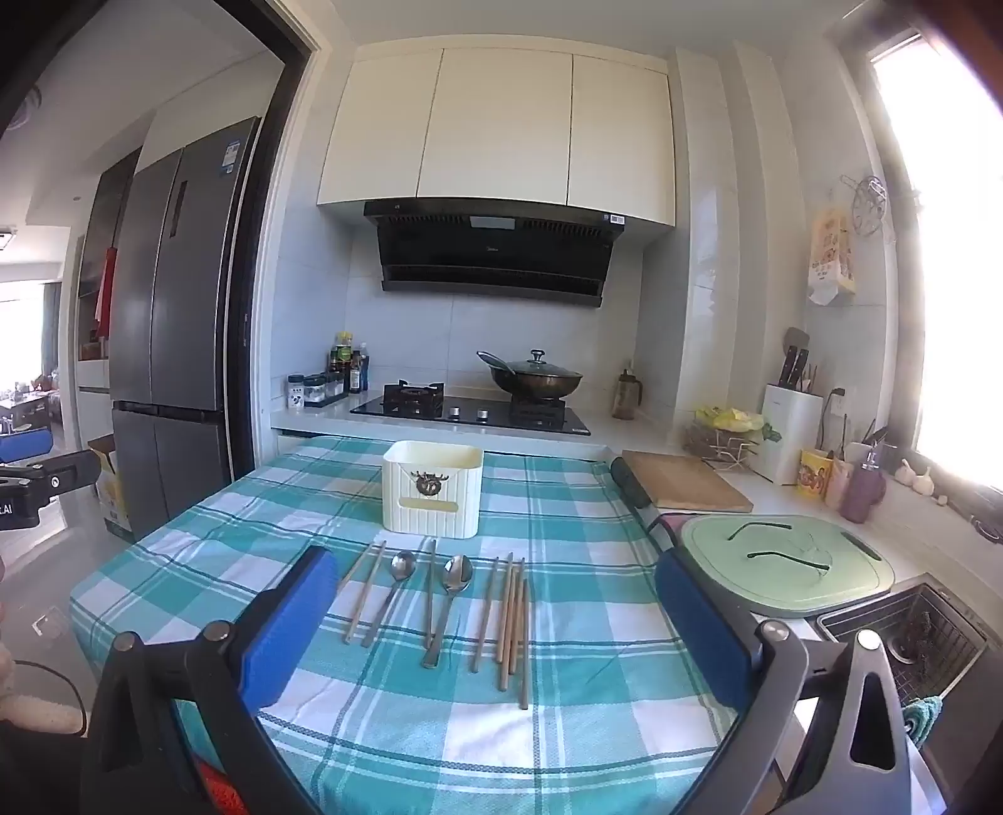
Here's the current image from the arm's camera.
Question: Any idea how far the cream utensil box at 430,482 is from the wooden cutting board at 677,482? Report lengths in millimeters. Use a full sentence.
Answer: The Euclidean distance from the cream utensil box at 430,482 to the wooden cutting board at 677,482 measures 486 millimeters.

Question: Any idea how far the wok at 534,377 is from the green cutting board at 785,564? Report lengths in millimeters. Use a full sentence.
Answer: The Euclidean distance from the wok at 534,377 to the green cutting board at 785,564 measures 900 millimeters.

Question: Confirm or deny: the cream utensil box at 430,482 is wider than 81 millimeters. Reply YES or NO.
Answer: YES.

Question: Distance from camera: which is greater, the wok or the green cutting board at 785,564? Use a full sentence.
Answer: Seen from the camera, of the wok and the green cutting board at 785,564 the further one is the wok.

